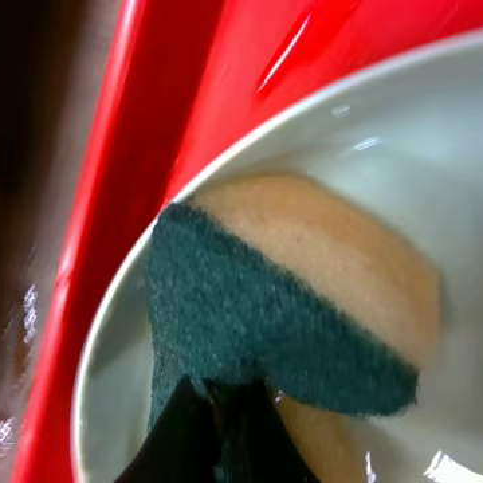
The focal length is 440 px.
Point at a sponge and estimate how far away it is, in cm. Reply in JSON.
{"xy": [294, 293], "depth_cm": 8.0}
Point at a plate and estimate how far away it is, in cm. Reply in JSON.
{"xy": [479, 138], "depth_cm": 8.0}
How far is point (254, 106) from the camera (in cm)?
9.2
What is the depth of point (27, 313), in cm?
12.3
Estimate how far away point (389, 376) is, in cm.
8.8
